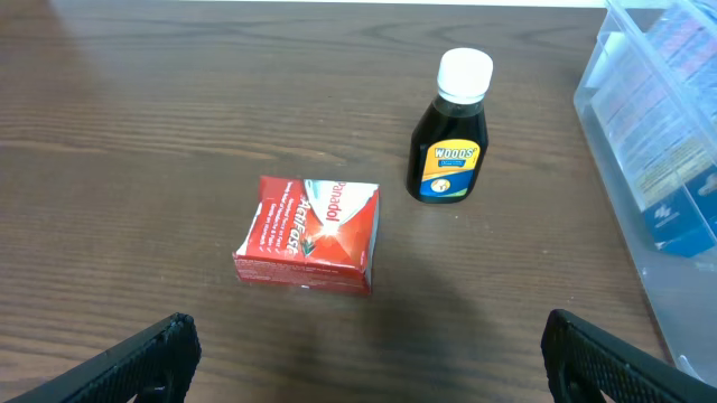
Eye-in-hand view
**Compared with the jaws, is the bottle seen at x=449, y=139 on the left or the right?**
Right, that's it.

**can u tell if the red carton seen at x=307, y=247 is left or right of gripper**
Easy: left.

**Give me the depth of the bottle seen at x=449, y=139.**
23.4 cm or so.

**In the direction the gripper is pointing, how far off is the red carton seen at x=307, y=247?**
Still 11.4 cm.

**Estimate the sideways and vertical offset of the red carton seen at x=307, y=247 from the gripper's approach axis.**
It's 3.2 cm left and 4.9 cm down.

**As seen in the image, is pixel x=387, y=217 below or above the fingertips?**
In the image, pixel x=387, y=217 is above the fingertips.

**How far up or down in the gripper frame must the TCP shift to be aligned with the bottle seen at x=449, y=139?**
Target offset 0.5 cm up.

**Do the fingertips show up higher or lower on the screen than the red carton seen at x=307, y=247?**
The fingertips are lower in the 2D image.

